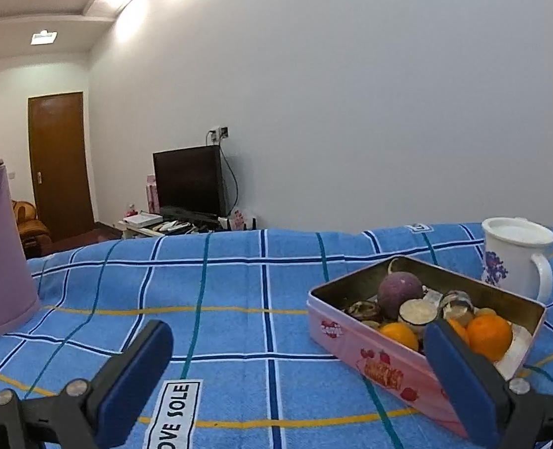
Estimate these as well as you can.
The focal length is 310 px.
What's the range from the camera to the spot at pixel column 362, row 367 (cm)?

approx. 22.6 cm

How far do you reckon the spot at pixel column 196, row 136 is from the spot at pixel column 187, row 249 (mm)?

approx. 1828 mm

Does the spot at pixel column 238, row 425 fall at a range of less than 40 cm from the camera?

yes

